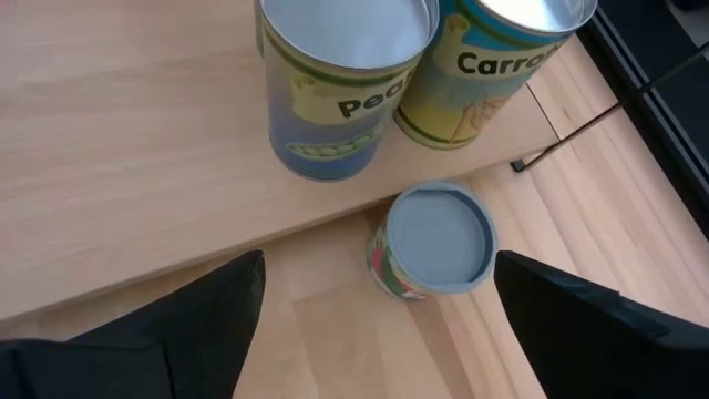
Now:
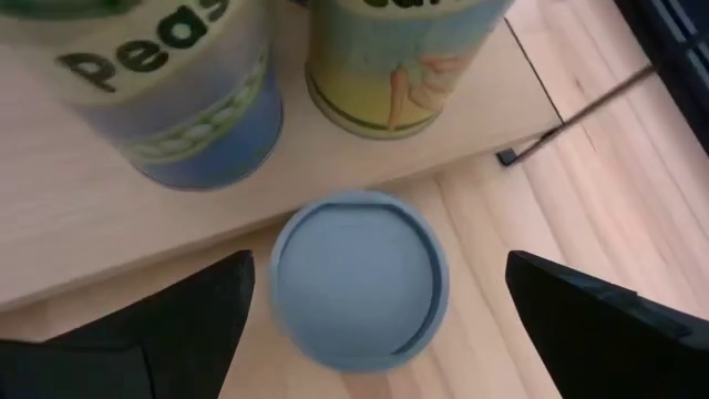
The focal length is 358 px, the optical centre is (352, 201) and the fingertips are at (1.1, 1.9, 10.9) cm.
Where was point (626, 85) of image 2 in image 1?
[601, 116]
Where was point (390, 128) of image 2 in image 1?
[450, 141]
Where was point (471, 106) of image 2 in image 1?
[499, 129]
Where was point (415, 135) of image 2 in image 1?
[464, 147]
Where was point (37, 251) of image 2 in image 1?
[224, 220]
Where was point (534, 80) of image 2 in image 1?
[539, 111]
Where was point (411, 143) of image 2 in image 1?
[461, 152]
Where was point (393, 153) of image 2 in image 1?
[450, 158]
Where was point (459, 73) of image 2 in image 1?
[500, 108]
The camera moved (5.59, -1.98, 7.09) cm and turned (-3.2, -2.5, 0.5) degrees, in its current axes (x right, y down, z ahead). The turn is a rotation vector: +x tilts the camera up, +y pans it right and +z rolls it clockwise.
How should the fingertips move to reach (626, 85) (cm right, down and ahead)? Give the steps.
In image 1: (601, 116)
Lens distortion: small
With the camera's turn undone = (601, 116) rotated by (3.2, 2.5, -0.5) degrees = (628, 89)
Parallax in y = 89 - 85 = 4 px, too small to triangulate
Depth ≈ 13.9 cm
Right of the camera ≈ 10.8 cm
Down from the camera ≈ -4.6 cm
Offset = (right, down, depth) - fingertips = (10.8, -4.6, 13.9) - (1.1, 1.9, 10.9) = (9.7, -6.5, 3.0) cm
If I closed now, would that point be between the fingertips? no
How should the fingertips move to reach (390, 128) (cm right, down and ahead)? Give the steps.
In image 1: (450, 141)
Lens distortion: small
With the camera's turn undone = (450, 141) rotated by (3.2, 2.5, -0.5) degrees = (468, 118)
Parallax in x = 468 - 390 = 78 px
Pixels from centre = 468 - 352 = 116 px
Depth = (focal length * move right - pixels from centre * move ahead) / parallax = (358 * 5.59 - 116 * 7.09) / 78 = (2001.22 - 822.44) / 78 = 1178.78 / 78 = 15.1 cm
Right of the camera = (x - centre x) * depth / focal length = (390 - 352) * 15.1 / 358 = 1.6 cm
Down from the camera = (y - centre y) * depth / focal length = (128 - 201) * 15.1 / 358 = -3.1 cm
Offset = (right, down, depth) - fingertips = (1.6, -3.1, 15.1) - (1.1, 1.9, 10.9) = (0.5, -5.0, 4.2) cm
If I closed now, would that point be between the fingertips? no
